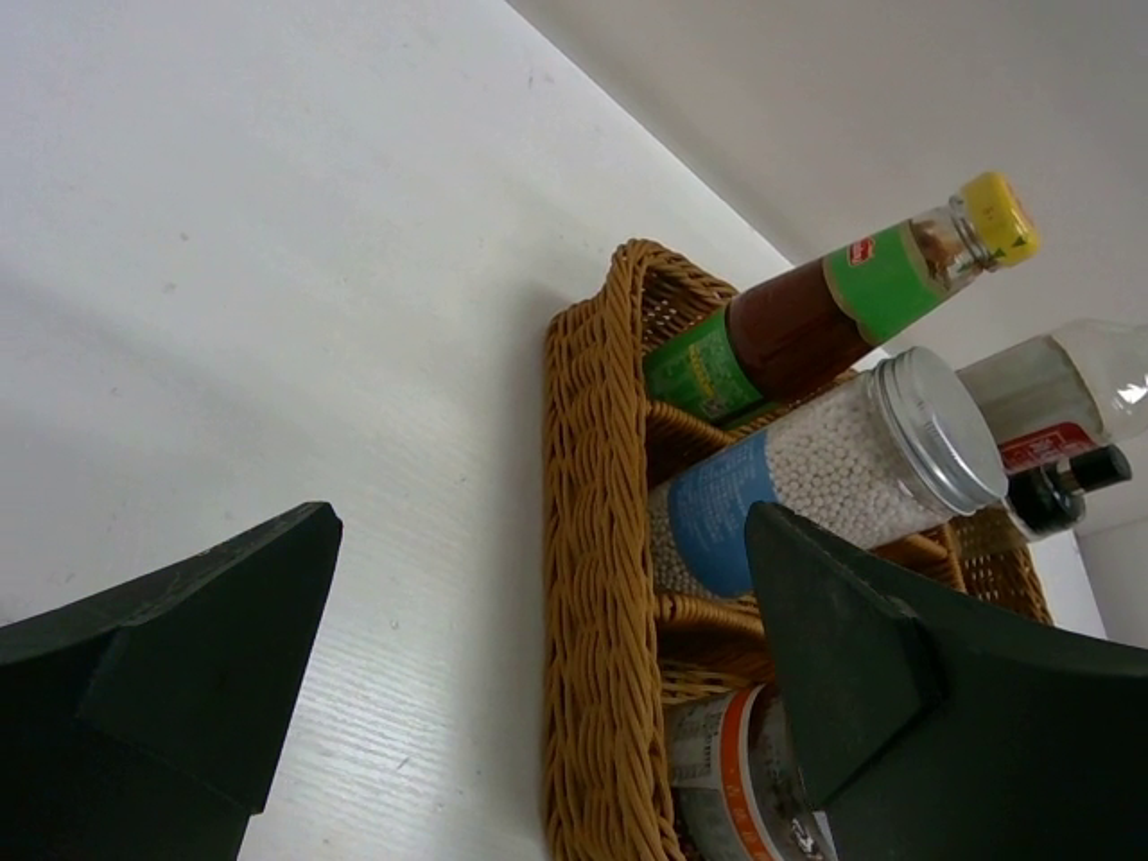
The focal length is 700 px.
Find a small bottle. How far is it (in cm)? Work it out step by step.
Position in the image: (802, 327)
Endpoints: (816, 260), (863, 355)
Size in pixels = √((863 − 816)² + (355 − 260)²) = 106 px
Real size ≈ 4.2 cm
Distance = focal length × real size / size in pixels = 700 × 4.2 / 106 = 27.7 cm
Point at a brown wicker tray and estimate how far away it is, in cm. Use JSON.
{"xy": [632, 650], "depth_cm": 22.9}
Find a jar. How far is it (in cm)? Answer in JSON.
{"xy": [890, 456], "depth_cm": 22.3}
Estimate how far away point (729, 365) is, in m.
0.295
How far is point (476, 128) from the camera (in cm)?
40.4
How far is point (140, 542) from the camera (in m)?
0.210
